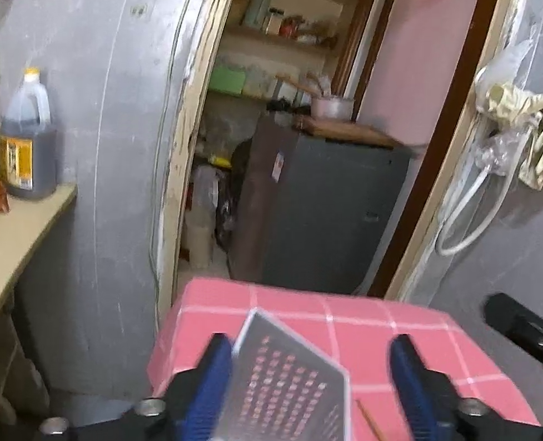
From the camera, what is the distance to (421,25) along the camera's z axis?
4.200 ft

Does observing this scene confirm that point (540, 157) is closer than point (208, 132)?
Yes

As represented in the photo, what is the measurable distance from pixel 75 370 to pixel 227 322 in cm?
80.5

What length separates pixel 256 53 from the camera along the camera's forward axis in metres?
1.82

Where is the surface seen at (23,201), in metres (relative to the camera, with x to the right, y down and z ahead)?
(-0.492, -0.051, 0.545)

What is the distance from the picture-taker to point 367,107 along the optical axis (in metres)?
1.72

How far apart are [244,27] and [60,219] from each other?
150.2 cm

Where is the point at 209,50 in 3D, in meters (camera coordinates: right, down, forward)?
(-0.131, -0.340, 0.619)

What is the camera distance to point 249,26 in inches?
66.73

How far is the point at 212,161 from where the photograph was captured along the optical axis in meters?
1.91

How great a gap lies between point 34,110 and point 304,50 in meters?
1.71

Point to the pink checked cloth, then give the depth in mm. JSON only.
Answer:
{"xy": [434, 334], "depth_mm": 457}

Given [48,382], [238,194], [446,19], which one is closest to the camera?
[48,382]

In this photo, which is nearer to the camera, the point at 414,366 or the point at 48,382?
the point at 414,366

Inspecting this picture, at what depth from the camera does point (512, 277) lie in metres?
0.73

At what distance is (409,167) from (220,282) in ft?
3.41

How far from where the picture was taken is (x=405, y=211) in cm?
101.8

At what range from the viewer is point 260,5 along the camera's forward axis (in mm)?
1663

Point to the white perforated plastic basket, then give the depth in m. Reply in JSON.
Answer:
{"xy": [295, 400], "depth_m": 0.228}
